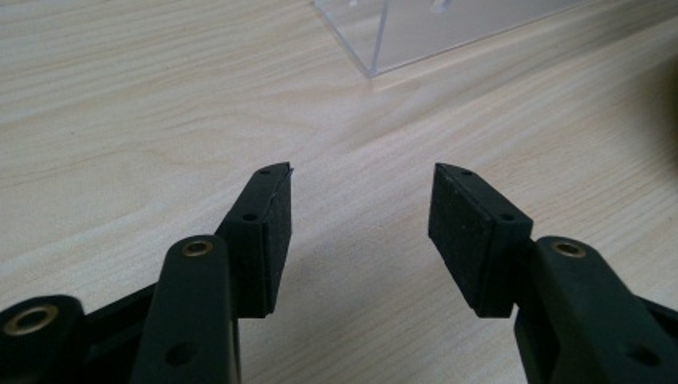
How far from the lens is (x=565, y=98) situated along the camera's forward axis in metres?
0.175

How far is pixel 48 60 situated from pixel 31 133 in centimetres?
4.3

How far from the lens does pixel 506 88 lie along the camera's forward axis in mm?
176

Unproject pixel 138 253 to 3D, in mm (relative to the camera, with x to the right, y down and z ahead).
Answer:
(-72, 22, 124)

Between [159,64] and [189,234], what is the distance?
3.60 inches

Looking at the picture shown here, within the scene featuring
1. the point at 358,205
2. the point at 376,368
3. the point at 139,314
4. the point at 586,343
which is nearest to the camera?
the point at 586,343

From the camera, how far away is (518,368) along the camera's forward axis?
11.5 cm

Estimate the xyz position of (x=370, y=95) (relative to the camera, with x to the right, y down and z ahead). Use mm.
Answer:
(15, -47, 167)

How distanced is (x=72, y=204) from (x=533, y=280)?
0.153m

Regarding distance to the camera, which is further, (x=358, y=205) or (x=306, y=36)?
(x=306, y=36)

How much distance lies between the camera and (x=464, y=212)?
8.4cm

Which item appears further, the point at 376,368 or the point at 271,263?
the point at 376,368

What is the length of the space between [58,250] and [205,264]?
92 mm

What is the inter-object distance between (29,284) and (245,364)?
0.079 meters

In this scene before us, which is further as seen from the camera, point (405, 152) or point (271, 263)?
point (405, 152)

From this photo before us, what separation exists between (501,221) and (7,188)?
171 mm

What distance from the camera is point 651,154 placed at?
16.2cm

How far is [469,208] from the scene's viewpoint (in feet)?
0.269

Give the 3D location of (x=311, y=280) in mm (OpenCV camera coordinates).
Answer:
(-10, 32, 124)

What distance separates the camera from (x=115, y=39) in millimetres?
172

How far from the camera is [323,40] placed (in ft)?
0.599

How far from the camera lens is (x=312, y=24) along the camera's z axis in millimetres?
188

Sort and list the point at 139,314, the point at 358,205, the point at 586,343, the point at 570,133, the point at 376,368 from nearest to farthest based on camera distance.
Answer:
1. the point at 586,343
2. the point at 139,314
3. the point at 376,368
4. the point at 358,205
5. the point at 570,133
